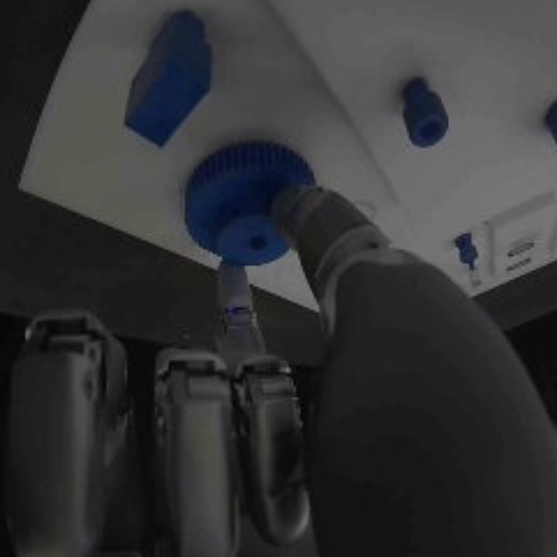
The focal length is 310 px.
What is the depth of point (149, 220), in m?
0.137
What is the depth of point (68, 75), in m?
0.068
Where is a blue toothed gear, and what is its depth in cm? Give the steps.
Pixel: (229, 195)
Opposite edges: (220, 255), (266, 144)
Size in pixels = √((266 − 220)² + (255 − 144)²) = 120 px
Real size ≈ 4.5 cm
Depth = focal length × real size / size in pixels = 310 × 4.5 / 120 = 11.6 cm
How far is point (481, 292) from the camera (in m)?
0.353
